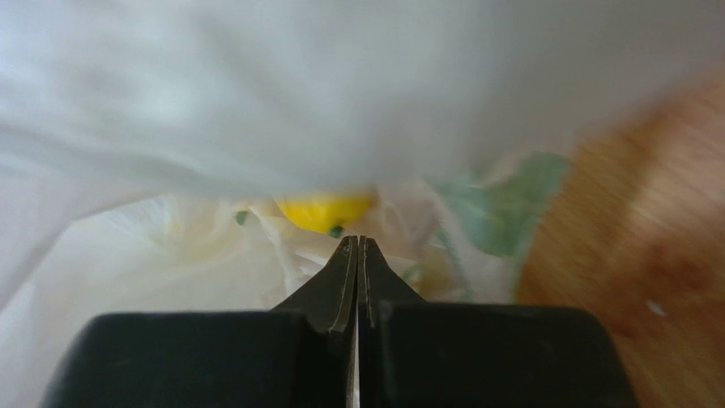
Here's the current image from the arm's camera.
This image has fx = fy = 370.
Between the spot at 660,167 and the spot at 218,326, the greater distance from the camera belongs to the spot at 660,167.
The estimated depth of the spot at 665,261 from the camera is 7 cm.
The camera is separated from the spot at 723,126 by 6 cm.
